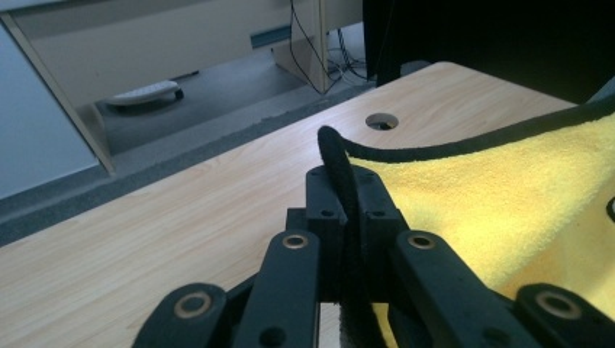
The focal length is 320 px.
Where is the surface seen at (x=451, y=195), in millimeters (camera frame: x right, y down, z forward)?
(75, 11, 162)

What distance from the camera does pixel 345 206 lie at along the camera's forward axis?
0.289 ft

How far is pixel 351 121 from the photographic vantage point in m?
0.486

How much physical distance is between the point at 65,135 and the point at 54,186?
23.7 cm

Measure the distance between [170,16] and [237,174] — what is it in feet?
3.625

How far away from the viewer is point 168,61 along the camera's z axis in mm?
1302

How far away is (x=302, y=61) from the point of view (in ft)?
6.019

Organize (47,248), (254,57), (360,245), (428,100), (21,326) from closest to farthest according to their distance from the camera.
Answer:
1. (360,245)
2. (21,326)
3. (47,248)
4. (428,100)
5. (254,57)

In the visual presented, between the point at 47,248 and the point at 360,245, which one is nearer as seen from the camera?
the point at 360,245

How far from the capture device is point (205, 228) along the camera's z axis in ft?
1.143

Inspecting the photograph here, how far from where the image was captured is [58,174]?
50.69 inches

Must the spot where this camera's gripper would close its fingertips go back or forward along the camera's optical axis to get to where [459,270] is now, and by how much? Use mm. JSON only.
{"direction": "back", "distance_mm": 51}

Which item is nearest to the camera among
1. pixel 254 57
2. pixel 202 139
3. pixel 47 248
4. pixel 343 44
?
pixel 47 248

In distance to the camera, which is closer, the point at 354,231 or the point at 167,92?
the point at 354,231

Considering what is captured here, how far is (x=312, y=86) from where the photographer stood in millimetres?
1859

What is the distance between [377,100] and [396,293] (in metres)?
0.485

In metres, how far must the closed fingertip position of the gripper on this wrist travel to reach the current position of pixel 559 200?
0.131

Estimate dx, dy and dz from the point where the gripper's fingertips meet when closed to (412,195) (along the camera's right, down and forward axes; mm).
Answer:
(44, 5, 48)

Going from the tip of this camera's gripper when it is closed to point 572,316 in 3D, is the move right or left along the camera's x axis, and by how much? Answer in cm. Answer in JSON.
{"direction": "right", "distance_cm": 3.4}

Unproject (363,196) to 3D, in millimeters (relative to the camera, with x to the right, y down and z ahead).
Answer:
(16, 7, 91)

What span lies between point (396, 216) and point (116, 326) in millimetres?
296

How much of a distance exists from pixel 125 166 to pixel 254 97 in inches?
30.04

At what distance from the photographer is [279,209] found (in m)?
0.360

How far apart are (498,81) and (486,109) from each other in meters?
0.105

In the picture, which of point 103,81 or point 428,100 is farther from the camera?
point 103,81

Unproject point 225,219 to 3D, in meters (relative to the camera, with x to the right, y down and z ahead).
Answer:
(-0.091, 0.053, 0.356)

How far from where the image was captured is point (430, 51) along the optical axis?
1.434 meters
